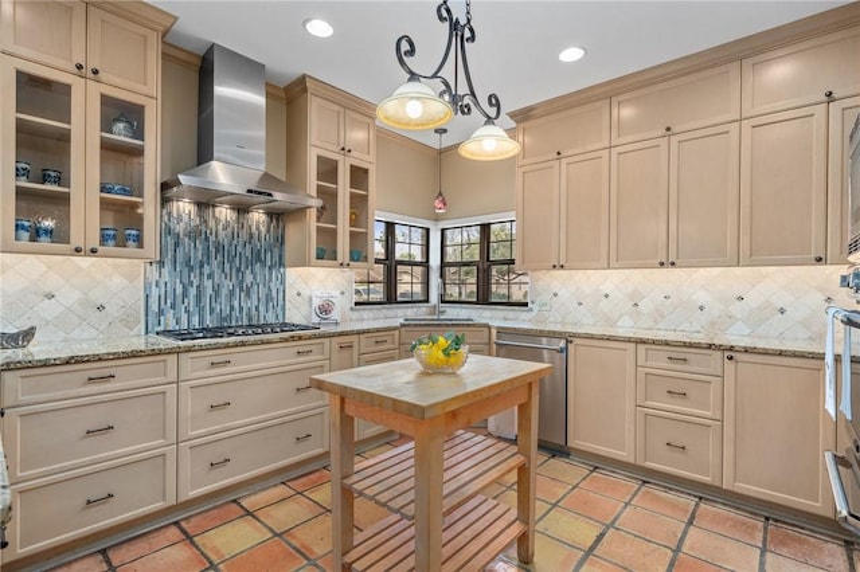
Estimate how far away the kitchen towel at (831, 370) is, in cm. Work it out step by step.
Edges: (832, 306), (830, 416)
Real size ≈ 38.4 cm
Size in the image = √((832 − 830)² + (416 − 306)²) = 110 px
Focal length ≈ 430 px
Depth = focal length × real size / size in the image = 430 × 38.4 / 110 = 150.1 cm
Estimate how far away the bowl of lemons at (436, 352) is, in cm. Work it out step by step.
Edges: (411, 351), (468, 351)
Real size ≈ 25.6 cm
Size in the image = 468 − 411 = 57 px
Depth = focal length × real size / size in the image = 430 × 25.6 / 57 = 193.1 cm
